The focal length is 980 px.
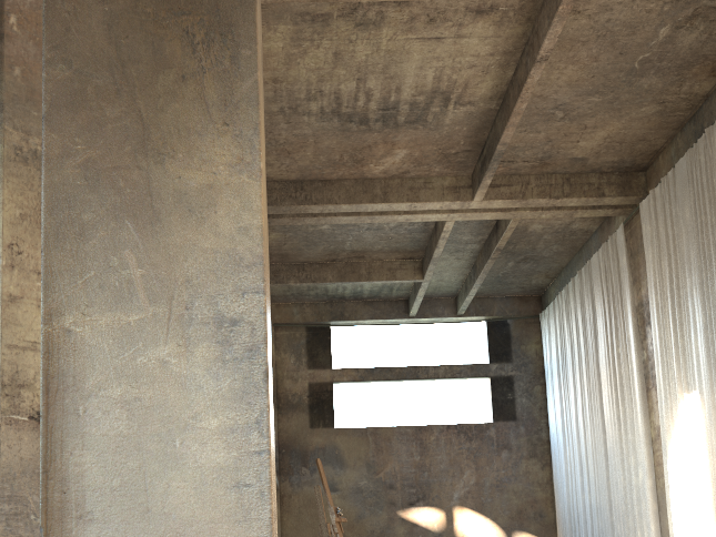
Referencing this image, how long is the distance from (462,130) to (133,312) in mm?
14238

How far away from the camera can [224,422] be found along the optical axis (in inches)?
182

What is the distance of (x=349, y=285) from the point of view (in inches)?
1084

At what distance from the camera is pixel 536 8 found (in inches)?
580

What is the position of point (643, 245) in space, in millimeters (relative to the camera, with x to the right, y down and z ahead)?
(5959, -443, 20766)

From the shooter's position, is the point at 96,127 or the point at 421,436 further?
the point at 421,436

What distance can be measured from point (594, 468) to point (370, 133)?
10457 mm

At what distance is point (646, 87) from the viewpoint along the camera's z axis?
17.2m

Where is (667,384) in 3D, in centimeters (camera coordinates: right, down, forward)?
(595, 223, 1870)

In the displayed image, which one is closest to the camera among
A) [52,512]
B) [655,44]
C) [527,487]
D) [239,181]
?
[52,512]

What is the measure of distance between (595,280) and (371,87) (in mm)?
9267

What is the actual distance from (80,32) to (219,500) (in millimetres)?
2503

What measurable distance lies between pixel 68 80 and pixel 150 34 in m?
0.48

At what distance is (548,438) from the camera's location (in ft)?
93.3

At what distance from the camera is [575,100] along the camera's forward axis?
17.5 meters

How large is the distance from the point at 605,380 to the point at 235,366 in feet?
62.7

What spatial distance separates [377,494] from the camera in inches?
1090

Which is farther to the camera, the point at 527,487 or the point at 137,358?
the point at 527,487

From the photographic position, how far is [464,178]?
20462mm

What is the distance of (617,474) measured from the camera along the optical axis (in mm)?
21727

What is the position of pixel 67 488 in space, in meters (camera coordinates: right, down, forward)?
(-1.38, 1.03, 4.49)

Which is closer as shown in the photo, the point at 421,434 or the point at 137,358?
the point at 137,358

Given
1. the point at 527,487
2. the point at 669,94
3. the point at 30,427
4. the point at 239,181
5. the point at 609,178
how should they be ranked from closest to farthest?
the point at 239,181
the point at 30,427
the point at 669,94
the point at 609,178
the point at 527,487
